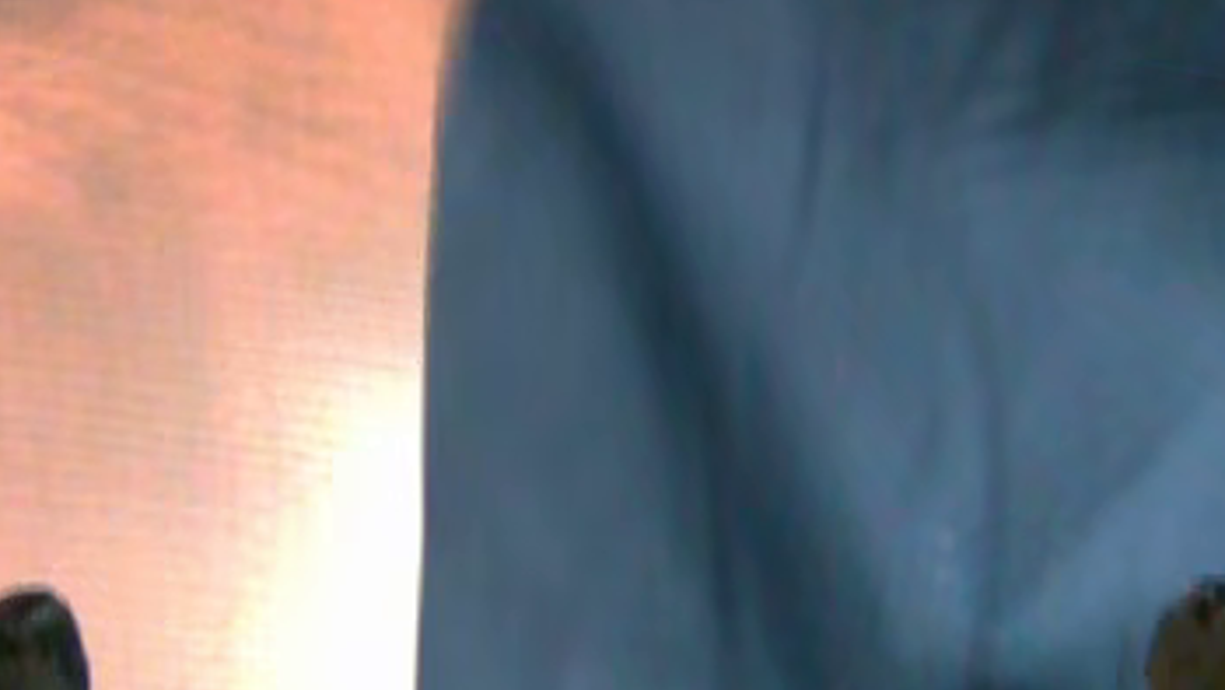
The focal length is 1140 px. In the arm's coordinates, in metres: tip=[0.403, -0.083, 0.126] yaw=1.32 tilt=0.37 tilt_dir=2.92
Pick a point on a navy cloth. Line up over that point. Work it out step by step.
Navy cloth: pixel (1083, 194)
Spot straight below the gripper: (625, 354)
Offset right in the image ≈ 0.089 m
Offset up in the image ≈ 0.033 m
Image right, in the arm's axes = (cos(yaw), sin(yaw)) = (cos(1.32), sin(1.32)) = (0.248, 0.969)
Image up, in the arm's axes = (-sin(yaw), cos(yaw)) = (-0.969, 0.248)
Move = offset right × image right + offset up × image up = 0.089 × (0.248, 0.969) + 0.033 × (-0.969, 0.248) = (-0.010, 0.094) m
Target = tip + move = (0.403, -0.083) + (-0.010, 0.094) = (0.393, 0.011) m
Length of the move = √((-0.010)² + 0.094²) = 0.095 m
Lined up before moving (within 0.02 m)? 0.095 ≥ 0.02, so no
